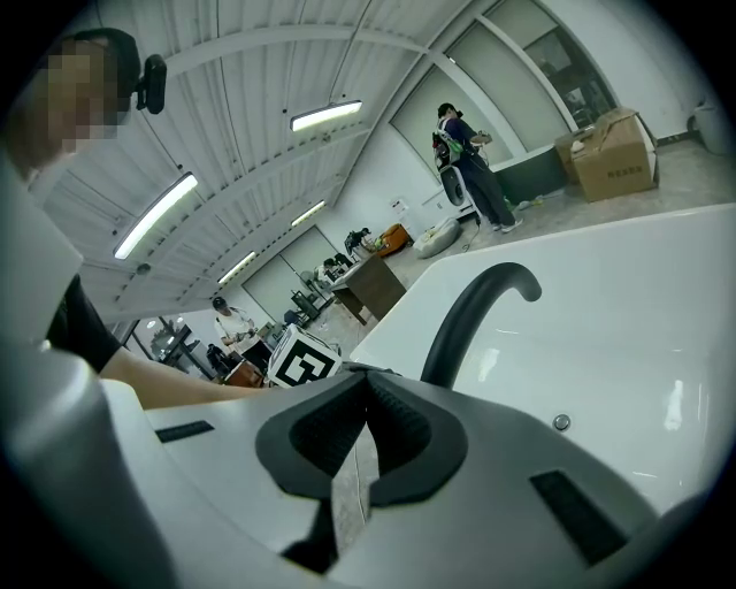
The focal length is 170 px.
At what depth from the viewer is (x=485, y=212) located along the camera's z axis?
1.86 meters

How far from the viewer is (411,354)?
89.0 centimetres

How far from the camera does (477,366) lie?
2.640ft

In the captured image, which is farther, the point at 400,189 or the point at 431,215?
the point at 400,189

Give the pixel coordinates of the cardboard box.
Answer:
(612,155)

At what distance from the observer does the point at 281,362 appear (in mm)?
199

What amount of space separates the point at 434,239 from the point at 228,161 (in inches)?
126.12

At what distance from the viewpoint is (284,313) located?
4.94 meters

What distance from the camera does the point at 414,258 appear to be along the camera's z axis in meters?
3.40

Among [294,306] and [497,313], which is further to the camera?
[294,306]

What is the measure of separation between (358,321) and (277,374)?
2588 mm

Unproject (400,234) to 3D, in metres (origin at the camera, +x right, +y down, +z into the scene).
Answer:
(0.821, -1.526, 4.605)

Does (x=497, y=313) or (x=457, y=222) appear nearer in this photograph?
(x=497, y=313)

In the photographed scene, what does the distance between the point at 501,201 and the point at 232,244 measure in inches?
199.72

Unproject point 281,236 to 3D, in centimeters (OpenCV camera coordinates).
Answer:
(-272.5, -162.8, 484.5)

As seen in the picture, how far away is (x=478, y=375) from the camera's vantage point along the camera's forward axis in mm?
761

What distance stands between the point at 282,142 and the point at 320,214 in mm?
3108

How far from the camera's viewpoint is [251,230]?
3.62 meters
